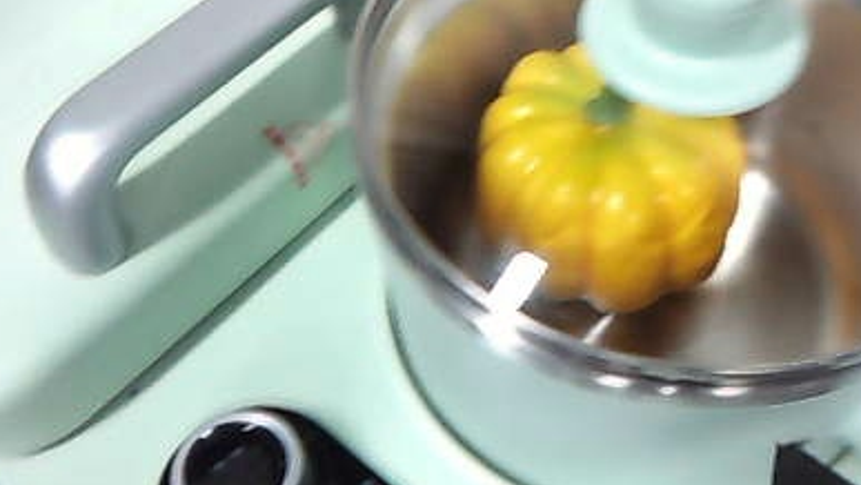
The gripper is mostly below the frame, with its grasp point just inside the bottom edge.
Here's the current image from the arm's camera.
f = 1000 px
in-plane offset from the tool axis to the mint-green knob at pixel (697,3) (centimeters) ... right by 3.5, up by 4.4
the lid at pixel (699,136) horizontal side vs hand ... right
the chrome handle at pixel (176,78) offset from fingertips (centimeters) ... left by 8.9, up by 1.7, forward by 15.5
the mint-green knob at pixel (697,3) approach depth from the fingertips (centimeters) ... 9.8
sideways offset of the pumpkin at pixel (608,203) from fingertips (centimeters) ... right by 2.4
